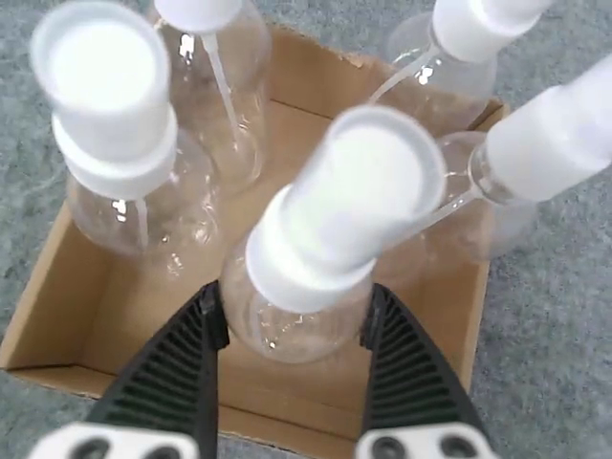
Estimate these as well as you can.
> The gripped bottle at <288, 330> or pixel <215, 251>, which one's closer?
The gripped bottle at <288, 330>.
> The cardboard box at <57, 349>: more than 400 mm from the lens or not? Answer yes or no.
No.
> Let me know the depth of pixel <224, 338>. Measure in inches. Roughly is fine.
About 5 in.
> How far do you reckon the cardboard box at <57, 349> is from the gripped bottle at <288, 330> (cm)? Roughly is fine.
About 13 cm.
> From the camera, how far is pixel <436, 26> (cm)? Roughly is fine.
About 14 cm.
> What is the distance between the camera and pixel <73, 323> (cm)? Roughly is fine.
About 19 cm.
